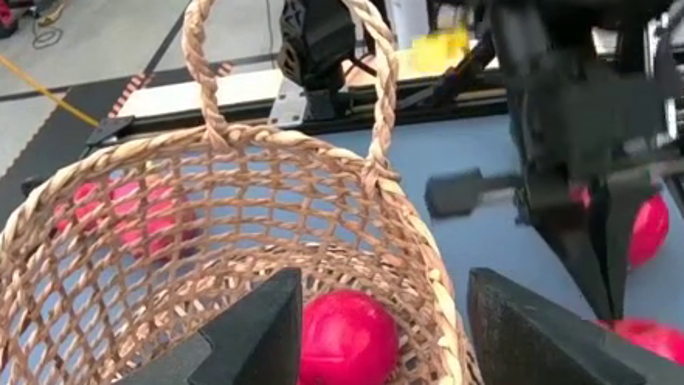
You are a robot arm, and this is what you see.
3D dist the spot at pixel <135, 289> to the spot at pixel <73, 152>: 2377 millimeters
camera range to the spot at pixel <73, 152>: 2487 millimeters
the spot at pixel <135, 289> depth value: 433 millimeters
